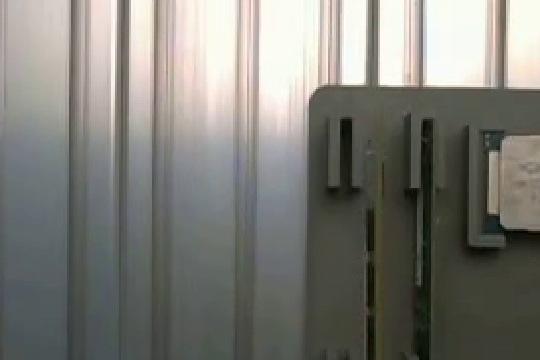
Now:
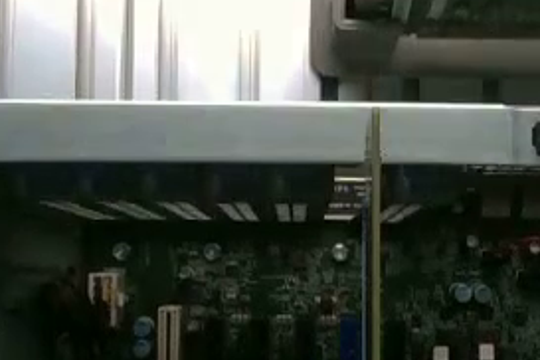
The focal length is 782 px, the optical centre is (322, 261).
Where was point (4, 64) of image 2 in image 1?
out of view
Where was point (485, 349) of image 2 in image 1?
out of view
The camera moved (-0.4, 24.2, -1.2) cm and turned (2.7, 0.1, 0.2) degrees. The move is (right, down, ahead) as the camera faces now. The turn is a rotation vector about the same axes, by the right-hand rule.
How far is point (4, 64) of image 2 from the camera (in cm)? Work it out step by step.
In image 1: out of view, so can't triangulate
Depth ≈ 37.5 cm
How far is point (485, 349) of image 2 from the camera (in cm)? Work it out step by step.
In image 1: out of view, so can't triangulate
Depth ≈ 34.3 cm
